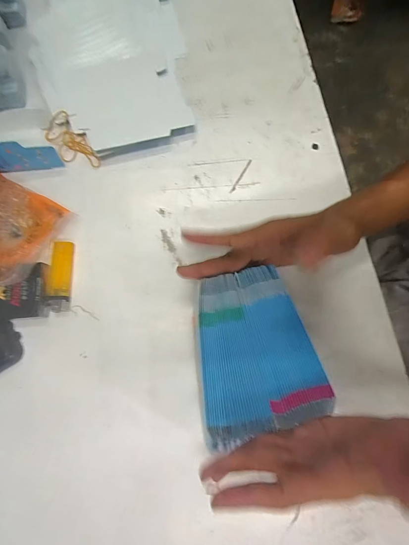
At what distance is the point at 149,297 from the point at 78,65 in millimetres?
323

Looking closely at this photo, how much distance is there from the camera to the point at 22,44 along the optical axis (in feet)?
1.265

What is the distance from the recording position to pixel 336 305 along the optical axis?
325mm

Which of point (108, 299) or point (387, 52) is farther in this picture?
point (387, 52)

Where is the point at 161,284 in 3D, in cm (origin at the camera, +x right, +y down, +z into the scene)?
(-5.0, 1.4, 32.8)

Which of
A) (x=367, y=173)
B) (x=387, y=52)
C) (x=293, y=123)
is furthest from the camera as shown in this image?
(x=387, y=52)

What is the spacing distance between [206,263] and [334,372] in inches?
7.27

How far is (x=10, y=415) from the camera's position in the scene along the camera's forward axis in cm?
30.3

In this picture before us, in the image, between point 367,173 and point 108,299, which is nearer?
point 108,299

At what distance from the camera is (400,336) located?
36.0 cm

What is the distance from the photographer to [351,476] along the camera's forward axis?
18.4 cm

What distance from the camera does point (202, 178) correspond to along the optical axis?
0.354 meters

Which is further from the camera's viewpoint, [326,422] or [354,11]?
[354,11]

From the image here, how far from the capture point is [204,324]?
0.876 ft

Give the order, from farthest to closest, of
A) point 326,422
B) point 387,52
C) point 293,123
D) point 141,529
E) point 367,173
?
point 387,52, point 367,173, point 293,123, point 141,529, point 326,422

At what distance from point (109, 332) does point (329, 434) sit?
237mm

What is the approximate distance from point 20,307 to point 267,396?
0.273 metres

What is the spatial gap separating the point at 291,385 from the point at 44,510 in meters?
0.282

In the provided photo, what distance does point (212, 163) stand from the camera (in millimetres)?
358

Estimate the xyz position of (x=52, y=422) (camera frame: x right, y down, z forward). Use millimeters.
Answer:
(-163, 161, 302)

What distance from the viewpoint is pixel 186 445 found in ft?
0.967

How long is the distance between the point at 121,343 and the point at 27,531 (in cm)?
20.1

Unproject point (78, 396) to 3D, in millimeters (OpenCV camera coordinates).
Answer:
(-136, 135, 305)
